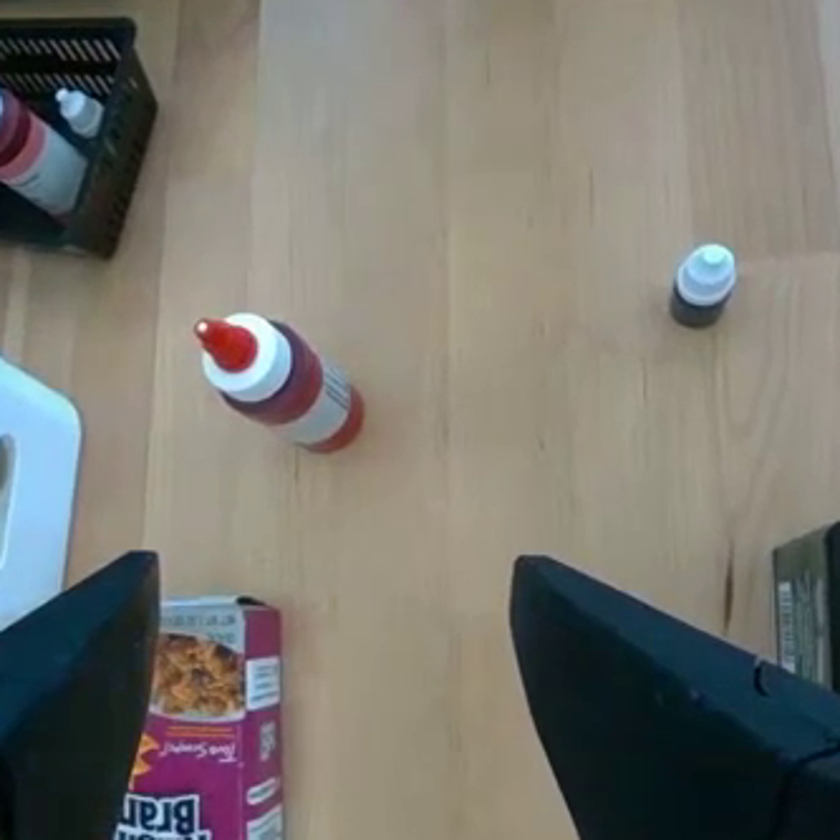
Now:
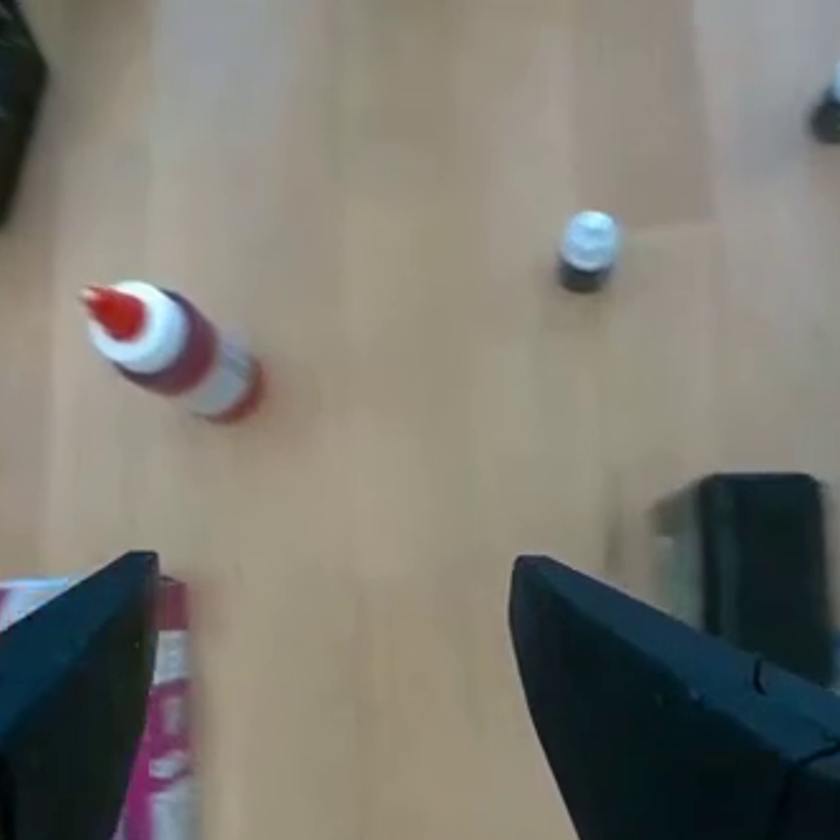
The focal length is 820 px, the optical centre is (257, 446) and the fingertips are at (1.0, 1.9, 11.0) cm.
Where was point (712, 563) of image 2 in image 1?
[838, 612]
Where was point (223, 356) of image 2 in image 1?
[325, 387]
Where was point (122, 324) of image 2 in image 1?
[232, 355]
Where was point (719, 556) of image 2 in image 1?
out of view
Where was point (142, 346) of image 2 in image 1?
[249, 377]
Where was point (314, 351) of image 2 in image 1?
[414, 383]
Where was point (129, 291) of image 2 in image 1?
[240, 323]
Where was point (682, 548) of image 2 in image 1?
[809, 596]
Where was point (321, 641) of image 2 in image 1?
[416, 675]
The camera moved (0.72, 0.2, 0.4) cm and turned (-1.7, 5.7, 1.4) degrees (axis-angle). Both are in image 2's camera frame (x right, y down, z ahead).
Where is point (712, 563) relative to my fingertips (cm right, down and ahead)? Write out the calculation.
Match in image 1: (838, 612)
Lens distortion: small, but the parallax is too slight for a reliable depth
Estimated depth ≈ 21.8 cm
Right of the camera = (x − centre x) × depth ÷ focal length = (712 − 257) × 21.8 ÷ 820 = 12.1 cm
Down from the camera = (y − centre y) × depth ÷ focal length = (563 − 446) × 21.8 ÷ 820 = 3.1 cm
From the fingertips = (right, down, depth) − fingertips = (12.1, 3.1, 21.8) − (1.0, 1.9, 11.0) = (11.1, 1.2, 10.8) cm
Between the fingers? no
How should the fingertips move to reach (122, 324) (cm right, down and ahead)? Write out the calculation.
Match in image 1: (232, 355)
Lens distortion: small
Without the rotation = (232, 355) rotated by (1.7, -5.7, -1.4) degrees = (147, 331)
Disparity in x = 147 − 122 = 25 px
Pixels from centre = 147 − 257 = -110 px
Depth = (focal length × move right − pixels from centre × move ahead) ÷ disparity = (820 × 0.72 − (-110) × 0.4) ÷ 25 = (590.4 − (-44)) ÷ 25 = 634.4 ÷ 25 = 25.4 cm
Right of the camera = (x − centre x) × depth ÷ focal length = (122 − 257) × 25.4 ÷ 820 = -4.2 cm
Down from the camera = (y − centre y) × depth ÷ focal length = (324 − 446) × 25.4 ÷ 820 = -3.8 cm
From the fingertips = (right, down, depth) − fingertips = (-4.2, -3.8, 25.4) − (1.0, 1.9, 11.0) = (-5.2, -5.7, 14.4) cm
Between the fingers? no
